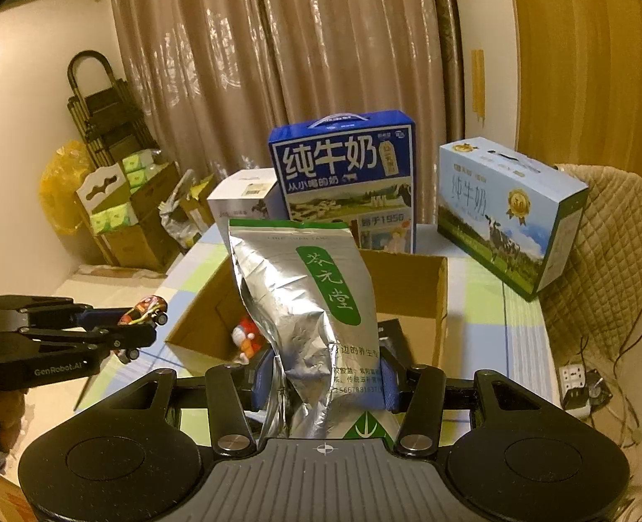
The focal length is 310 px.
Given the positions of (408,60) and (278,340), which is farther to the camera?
(408,60)

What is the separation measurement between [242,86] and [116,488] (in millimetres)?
1706

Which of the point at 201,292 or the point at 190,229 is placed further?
the point at 190,229

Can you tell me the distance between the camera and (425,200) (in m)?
1.398

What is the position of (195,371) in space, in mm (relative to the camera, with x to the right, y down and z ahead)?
(-173, 150, 385)

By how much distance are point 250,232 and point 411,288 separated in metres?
0.342

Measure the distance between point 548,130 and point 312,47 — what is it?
1155 millimetres

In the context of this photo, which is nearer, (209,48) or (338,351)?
(338,351)

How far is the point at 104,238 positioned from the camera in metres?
1.255

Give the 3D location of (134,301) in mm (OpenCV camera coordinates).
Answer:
(-755, 154, 1094)

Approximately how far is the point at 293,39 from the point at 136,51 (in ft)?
3.493

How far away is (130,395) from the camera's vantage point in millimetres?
68

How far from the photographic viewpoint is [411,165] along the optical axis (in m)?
0.474

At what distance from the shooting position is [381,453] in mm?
52

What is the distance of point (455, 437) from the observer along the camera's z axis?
0.317 m

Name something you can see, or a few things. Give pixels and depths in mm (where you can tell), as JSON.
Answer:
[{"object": "folded ladder", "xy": [104, 110], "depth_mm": 1405}, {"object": "silver foil tea bag", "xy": [309, 307], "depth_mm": 122}, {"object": "quilted chair", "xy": [595, 248]}, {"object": "box", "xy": [407, 285], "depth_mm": 449}]

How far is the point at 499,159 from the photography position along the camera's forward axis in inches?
18.30

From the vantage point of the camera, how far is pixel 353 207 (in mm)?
519
